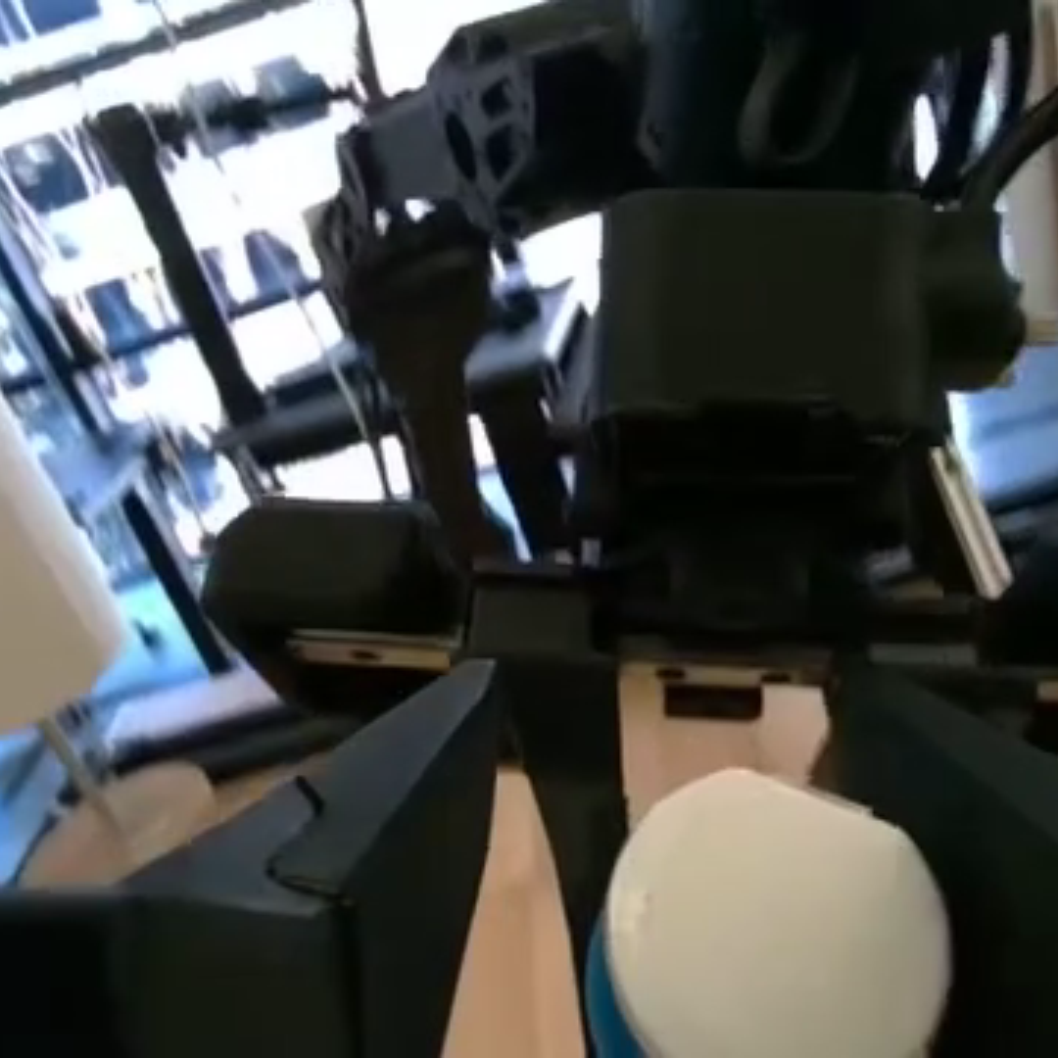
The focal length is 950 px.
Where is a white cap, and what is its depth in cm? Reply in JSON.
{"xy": [777, 912], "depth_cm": 7.8}
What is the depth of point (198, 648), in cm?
241.3
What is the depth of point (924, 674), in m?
0.157
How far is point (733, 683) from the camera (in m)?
0.185
